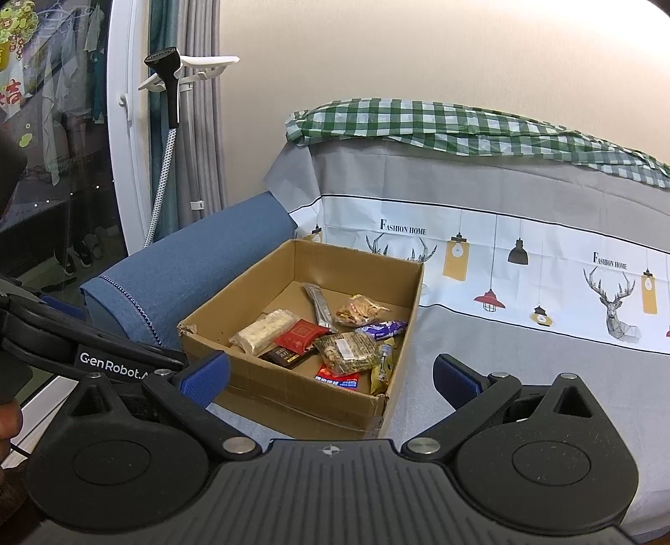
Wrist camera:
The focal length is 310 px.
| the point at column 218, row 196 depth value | 1165 millimetres. |
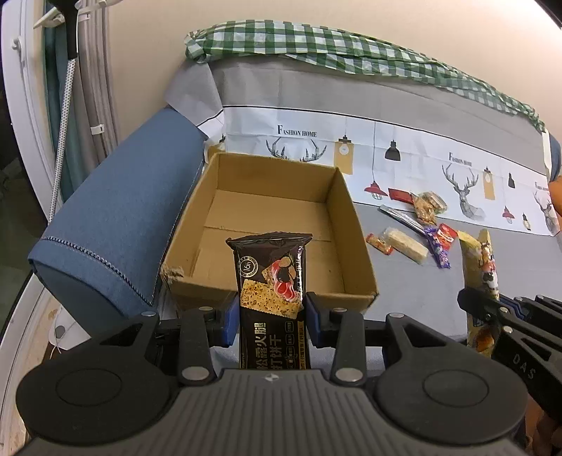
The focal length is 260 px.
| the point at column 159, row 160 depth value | 473 millimetres. |
